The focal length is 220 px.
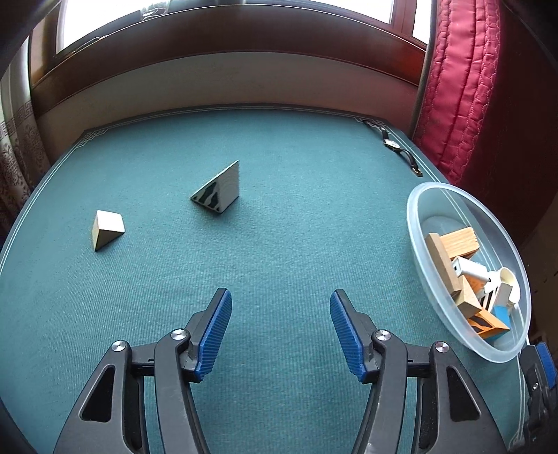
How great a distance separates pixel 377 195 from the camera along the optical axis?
0.756 feet

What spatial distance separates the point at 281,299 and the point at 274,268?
0.085 ft

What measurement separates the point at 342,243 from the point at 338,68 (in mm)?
409

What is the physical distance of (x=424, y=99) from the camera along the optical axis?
1.007 feet

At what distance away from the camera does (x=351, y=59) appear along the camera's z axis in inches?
12.87

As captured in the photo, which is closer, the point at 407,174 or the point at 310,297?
the point at 310,297

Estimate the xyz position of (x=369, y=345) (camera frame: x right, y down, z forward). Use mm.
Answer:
(35, 43, 70)

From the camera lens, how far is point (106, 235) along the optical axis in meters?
0.151

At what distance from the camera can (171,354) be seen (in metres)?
0.062

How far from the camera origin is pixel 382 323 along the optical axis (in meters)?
0.138

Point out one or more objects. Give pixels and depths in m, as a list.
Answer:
- grey wedge [218,190]: 0.170 m
- wristwatch [398,148]: 0.315 m
- pale wooden wedge [106,229]: 0.148 m

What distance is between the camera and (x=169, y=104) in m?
0.358

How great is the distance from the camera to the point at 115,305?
124 millimetres

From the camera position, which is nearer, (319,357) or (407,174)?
(319,357)

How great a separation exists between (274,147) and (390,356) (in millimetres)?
271

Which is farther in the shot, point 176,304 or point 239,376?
point 176,304

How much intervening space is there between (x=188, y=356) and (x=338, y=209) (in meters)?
0.185

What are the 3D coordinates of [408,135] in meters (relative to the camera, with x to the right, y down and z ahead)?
(0.299, -0.232, 0.389)
